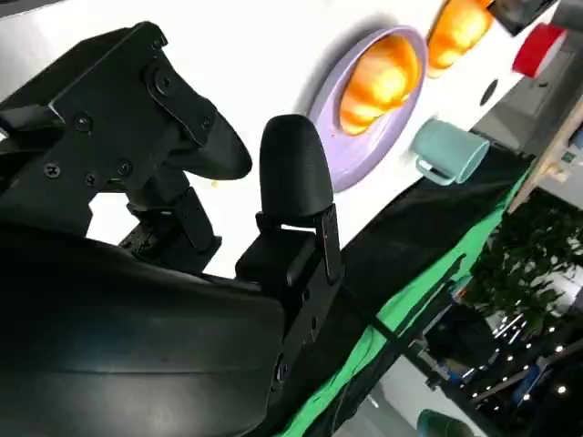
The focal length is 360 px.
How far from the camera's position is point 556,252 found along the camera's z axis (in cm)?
371.7

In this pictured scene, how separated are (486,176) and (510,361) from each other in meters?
5.479

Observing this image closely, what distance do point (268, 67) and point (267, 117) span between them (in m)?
0.045

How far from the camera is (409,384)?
1630mm

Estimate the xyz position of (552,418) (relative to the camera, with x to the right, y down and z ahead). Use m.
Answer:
(3.583, 2.708, 4.862)

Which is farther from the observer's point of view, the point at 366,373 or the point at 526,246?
the point at 526,246

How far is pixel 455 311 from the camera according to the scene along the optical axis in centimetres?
319.9

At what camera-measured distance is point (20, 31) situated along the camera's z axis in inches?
6.48

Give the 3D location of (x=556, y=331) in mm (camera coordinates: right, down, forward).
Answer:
(3793, 1582, 5065)

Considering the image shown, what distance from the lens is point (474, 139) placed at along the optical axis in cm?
54.5

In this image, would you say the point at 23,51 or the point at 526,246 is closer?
the point at 23,51

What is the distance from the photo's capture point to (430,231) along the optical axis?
3.250 ft

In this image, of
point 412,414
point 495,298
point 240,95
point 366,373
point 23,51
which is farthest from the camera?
point 495,298

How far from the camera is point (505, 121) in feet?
6.221

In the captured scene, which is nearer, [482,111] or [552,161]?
[482,111]

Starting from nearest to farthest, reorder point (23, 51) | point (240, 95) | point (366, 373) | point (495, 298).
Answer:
point (23, 51)
point (240, 95)
point (366, 373)
point (495, 298)

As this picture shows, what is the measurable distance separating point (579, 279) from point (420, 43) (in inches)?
197.58

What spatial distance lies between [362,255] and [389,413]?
1.012m

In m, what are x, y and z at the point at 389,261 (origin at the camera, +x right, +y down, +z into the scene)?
(0.262, 0.107, 0.960)

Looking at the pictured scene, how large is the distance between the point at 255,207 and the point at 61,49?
0.764 ft

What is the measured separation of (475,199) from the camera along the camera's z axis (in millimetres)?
1028

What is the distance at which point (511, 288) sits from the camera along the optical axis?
12.979ft

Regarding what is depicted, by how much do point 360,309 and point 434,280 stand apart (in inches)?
11.77
